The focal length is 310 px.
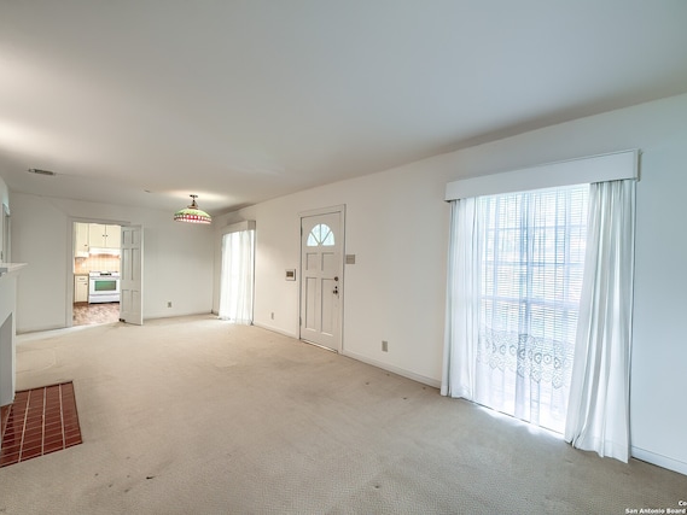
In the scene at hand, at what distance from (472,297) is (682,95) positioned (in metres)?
1.98

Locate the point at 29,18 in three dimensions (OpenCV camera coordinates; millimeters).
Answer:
(-1489, -1133, 1480)

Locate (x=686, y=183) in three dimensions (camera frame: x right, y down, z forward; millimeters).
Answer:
(2238, -480, 2046)

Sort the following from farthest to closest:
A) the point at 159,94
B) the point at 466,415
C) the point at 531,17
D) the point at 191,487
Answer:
the point at 466,415
the point at 159,94
the point at 191,487
the point at 531,17

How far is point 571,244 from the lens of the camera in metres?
2.46

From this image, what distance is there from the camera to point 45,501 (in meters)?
1.71

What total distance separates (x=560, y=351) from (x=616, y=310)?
1.64 feet

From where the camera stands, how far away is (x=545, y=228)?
102 inches

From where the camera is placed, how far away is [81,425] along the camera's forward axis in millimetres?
2503

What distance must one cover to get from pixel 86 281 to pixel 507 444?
433 inches

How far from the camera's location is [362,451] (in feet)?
7.23

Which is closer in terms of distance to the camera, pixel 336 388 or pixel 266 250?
pixel 336 388

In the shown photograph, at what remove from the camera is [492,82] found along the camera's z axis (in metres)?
1.98

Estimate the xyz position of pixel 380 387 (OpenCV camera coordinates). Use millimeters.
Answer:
(395, 1381, 3307)

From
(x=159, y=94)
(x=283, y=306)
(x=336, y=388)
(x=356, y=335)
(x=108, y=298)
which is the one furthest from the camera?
(x=108, y=298)

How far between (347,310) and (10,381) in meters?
3.46

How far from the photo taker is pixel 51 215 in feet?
18.6

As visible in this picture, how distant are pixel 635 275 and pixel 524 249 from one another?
2.39 ft

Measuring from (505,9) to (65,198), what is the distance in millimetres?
7377

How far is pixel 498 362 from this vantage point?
9.27 ft

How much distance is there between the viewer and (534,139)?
269cm

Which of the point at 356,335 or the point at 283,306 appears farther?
the point at 283,306
